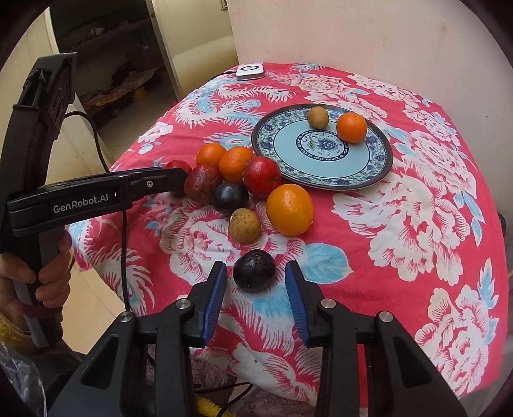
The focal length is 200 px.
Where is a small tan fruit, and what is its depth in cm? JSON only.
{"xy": [317, 117], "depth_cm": 19.3}
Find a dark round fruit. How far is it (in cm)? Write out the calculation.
Position in the image: (254, 270)
Endpoints: (236, 284), (273, 258)
Size in pixels = √((273 - 236)² + (284 - 258)²) = 45 px
True size ≈ 2.8 cm
Depth = focal length × true size / size in pixels = 200 × 2.8 / 45 = 12.4 cm
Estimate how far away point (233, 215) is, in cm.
13.6
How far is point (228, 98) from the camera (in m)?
0.295
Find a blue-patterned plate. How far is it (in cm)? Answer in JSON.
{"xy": [369, 167], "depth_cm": 16.5}
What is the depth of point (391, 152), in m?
0.159
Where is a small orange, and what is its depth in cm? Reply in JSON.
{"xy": [352, 127], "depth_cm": 16.9}
